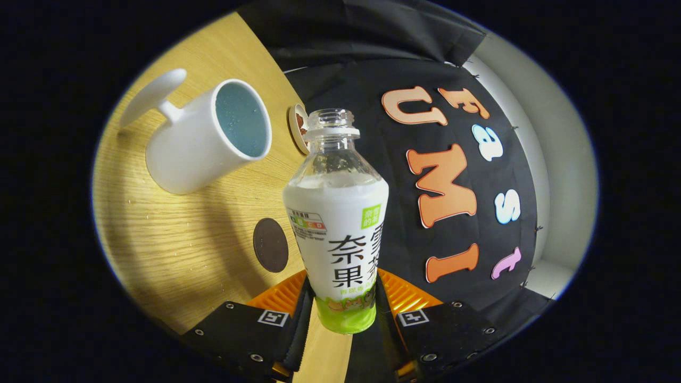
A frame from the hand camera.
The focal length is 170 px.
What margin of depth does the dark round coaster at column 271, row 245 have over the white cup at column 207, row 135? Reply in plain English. Measured from the camera, the dark round coaster at column 271, row 245 sits behind the white cup at column 207, row 135 by 19.5 centimetres.
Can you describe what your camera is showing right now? A fisheye view shows my gripper at a bottle with a white and green label, with a white mug on a wooden surface to the left and colorful letters on a black backdrop to the right.
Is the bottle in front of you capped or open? Open, with no cap on.
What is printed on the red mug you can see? The mug is white, not red, and no print is visible on it.
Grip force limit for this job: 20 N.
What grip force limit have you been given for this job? My grip force limit is 20 N.
